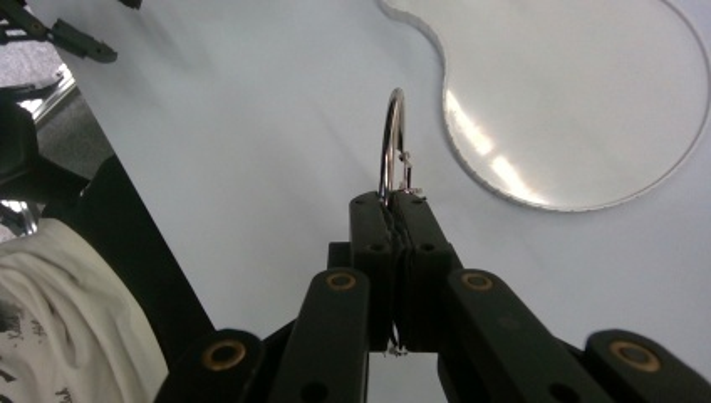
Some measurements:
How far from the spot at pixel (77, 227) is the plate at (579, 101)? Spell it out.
Fifty-four centimetres.
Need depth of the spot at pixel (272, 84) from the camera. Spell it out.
Thirty-two centimetres.
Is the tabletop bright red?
No, the tabletop is a pale whitish grey.
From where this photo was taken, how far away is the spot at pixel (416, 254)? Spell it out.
Eight centimetres.
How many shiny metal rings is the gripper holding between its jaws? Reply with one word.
One
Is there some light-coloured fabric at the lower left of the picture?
Yes, there is.
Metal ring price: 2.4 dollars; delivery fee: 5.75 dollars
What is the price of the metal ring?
2.4 dollars
